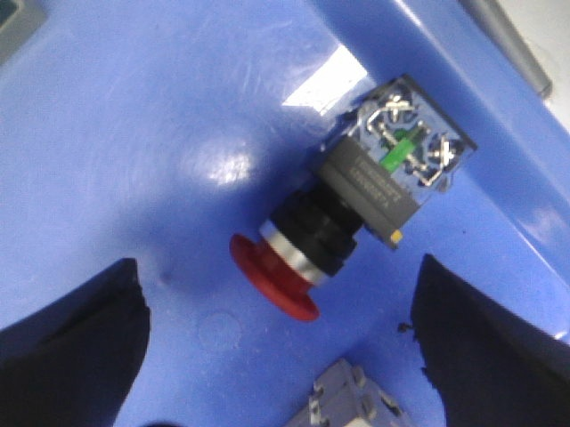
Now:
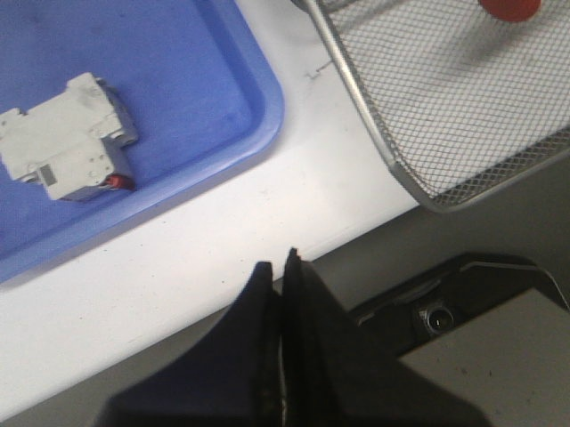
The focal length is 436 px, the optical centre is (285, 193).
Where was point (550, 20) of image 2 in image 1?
out of view
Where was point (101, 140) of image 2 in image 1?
out of view
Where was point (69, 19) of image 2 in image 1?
[216, 256]
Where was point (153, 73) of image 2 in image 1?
[403, 307]
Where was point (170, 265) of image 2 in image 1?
out of view
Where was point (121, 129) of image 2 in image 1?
out of view
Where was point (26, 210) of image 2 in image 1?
out of view
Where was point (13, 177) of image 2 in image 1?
out of view
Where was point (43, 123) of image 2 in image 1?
out of view
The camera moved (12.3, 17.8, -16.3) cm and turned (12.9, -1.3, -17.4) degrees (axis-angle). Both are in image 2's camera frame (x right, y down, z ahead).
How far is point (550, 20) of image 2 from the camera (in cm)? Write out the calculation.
Same point in image 1: out of view, so can't triangulate
Depth ≈ 31.0 cm
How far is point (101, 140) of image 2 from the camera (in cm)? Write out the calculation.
Same point in image 1: out of view, so can't triangulate
Depth ≈ 27.5 cm
